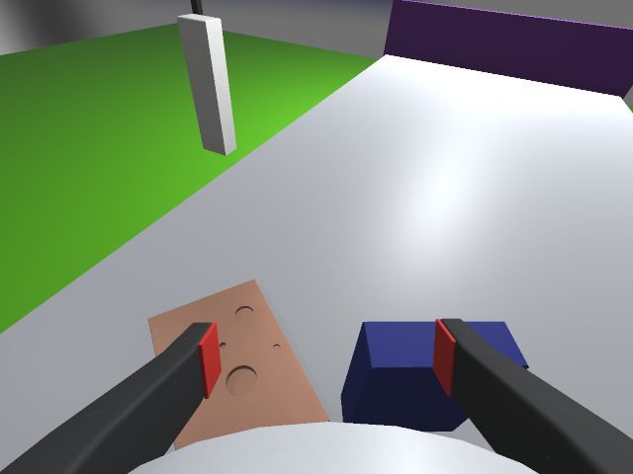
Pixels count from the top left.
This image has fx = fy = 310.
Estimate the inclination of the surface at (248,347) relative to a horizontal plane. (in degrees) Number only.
0

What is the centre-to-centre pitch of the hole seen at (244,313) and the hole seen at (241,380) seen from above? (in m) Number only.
0.075

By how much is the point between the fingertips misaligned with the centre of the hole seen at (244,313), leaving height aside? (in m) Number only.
0.160

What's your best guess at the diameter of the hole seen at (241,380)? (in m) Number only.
0.030

